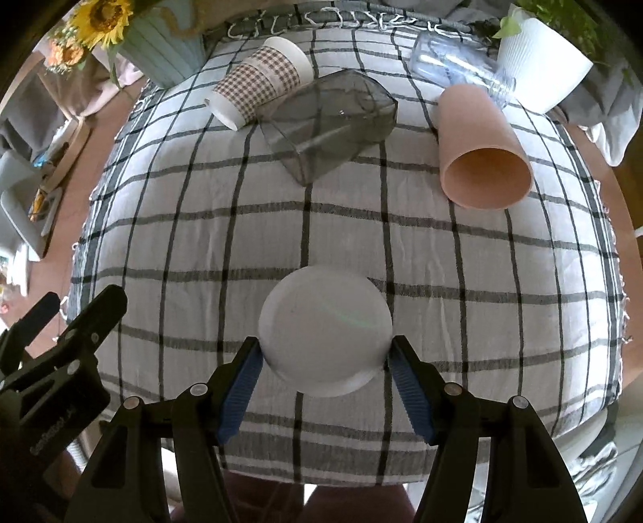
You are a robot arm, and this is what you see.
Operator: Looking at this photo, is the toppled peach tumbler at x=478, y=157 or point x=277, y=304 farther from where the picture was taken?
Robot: The toppled peach tumbler at x=478, y=157.
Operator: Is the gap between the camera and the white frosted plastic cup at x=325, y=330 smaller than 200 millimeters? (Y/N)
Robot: Y.
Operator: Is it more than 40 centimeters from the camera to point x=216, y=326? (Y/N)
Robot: N.
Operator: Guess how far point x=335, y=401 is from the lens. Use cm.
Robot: ~15.3 centimeters.
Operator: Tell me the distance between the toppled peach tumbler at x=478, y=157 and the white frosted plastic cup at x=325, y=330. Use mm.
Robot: ~204 millimeters.
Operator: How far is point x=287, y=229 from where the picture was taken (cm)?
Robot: ~18.1 centimeters.
